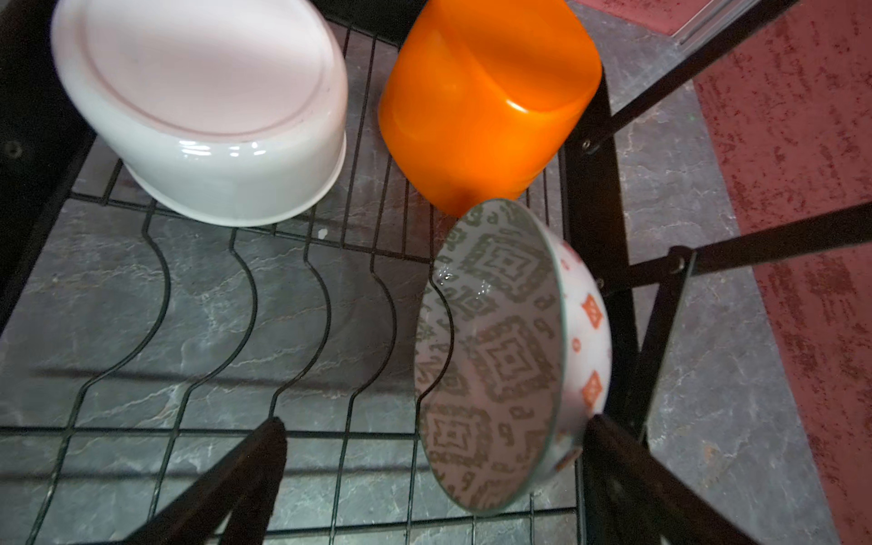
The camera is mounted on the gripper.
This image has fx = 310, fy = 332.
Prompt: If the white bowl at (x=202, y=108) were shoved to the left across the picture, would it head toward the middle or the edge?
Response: the edge

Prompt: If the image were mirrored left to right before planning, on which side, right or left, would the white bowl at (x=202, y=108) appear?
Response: right

